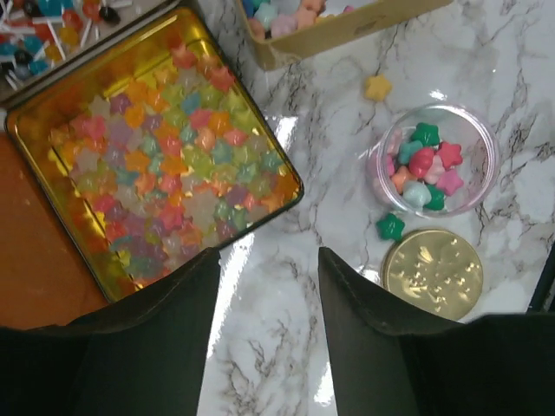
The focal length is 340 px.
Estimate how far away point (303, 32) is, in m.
0.253
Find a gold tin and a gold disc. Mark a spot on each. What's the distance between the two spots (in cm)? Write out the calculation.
Gold tin: at (130, 55), depth ≈ 27.2 cm
Gold disc: at (432, 270), depth ≈ 28.6 cm
Gap in the image plane ≈ 30.6 cm
Depth gap = 28.6 - 27.2 = 1.4 cm
Total distance = √(gap in the image plane² + depth gap²) = √(30.6² + 1.4²) = 30.6 cm
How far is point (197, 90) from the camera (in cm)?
29.4
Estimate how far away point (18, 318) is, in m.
0.170
